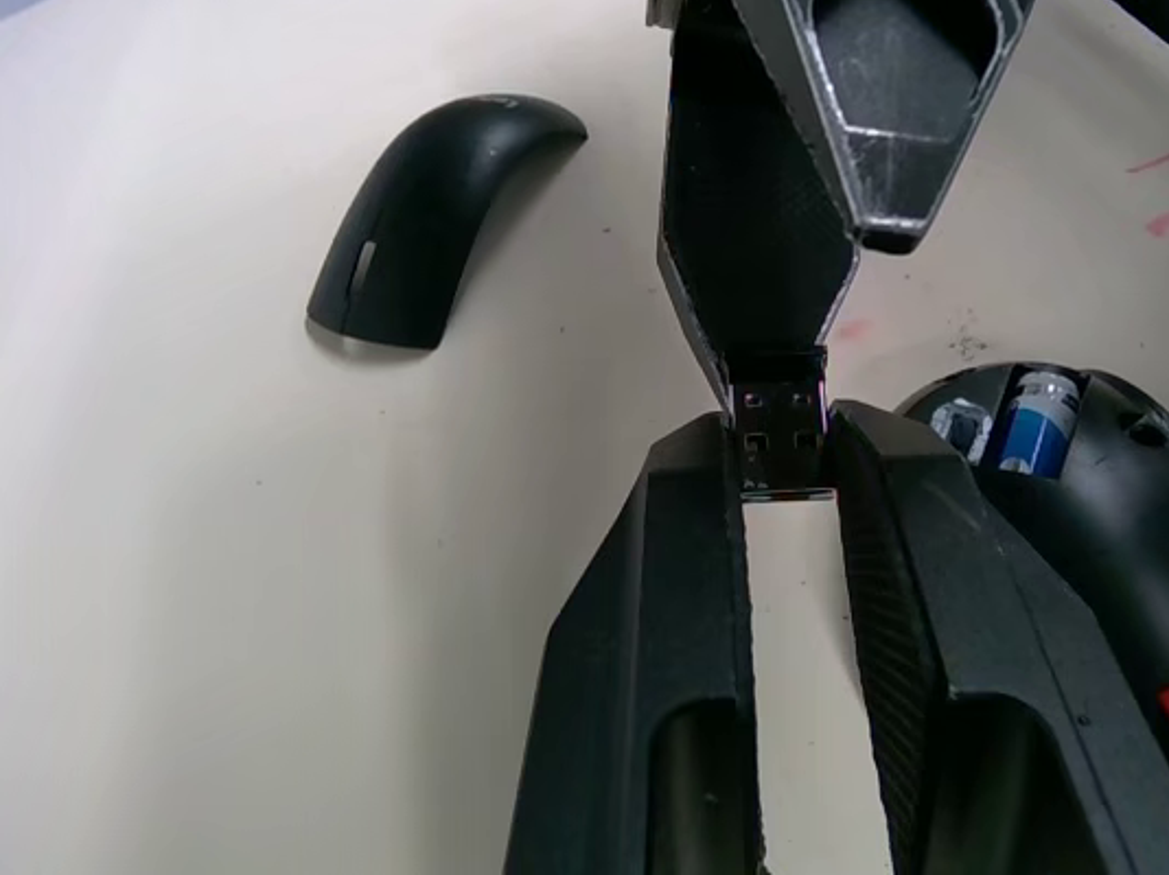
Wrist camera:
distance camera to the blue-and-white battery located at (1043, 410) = 17 cm
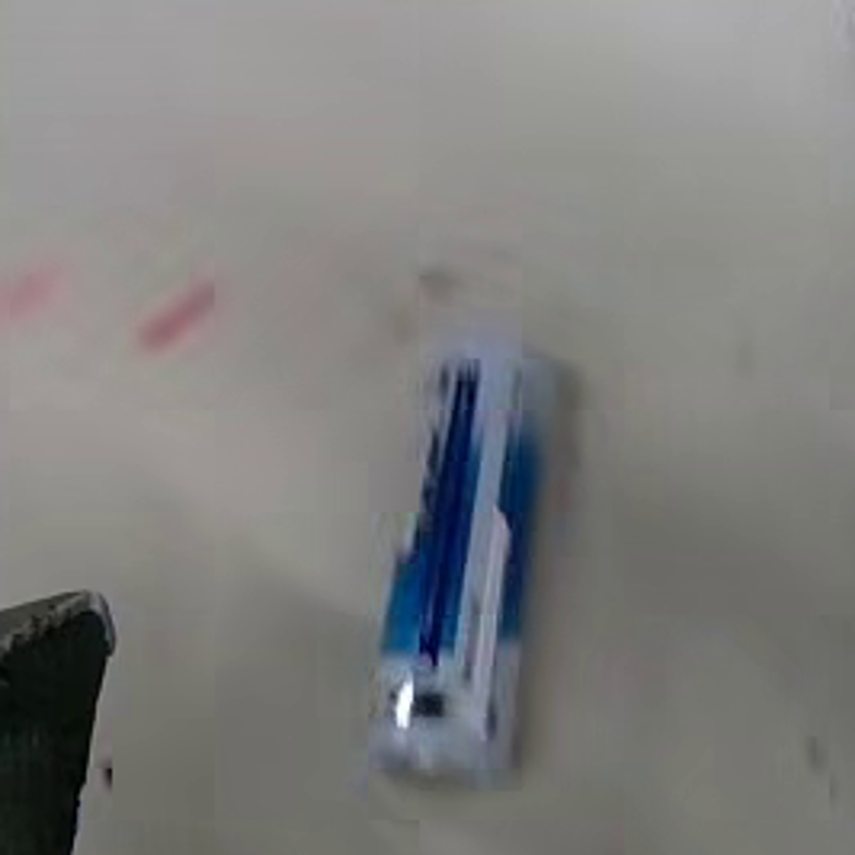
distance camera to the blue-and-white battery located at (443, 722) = 12 cm
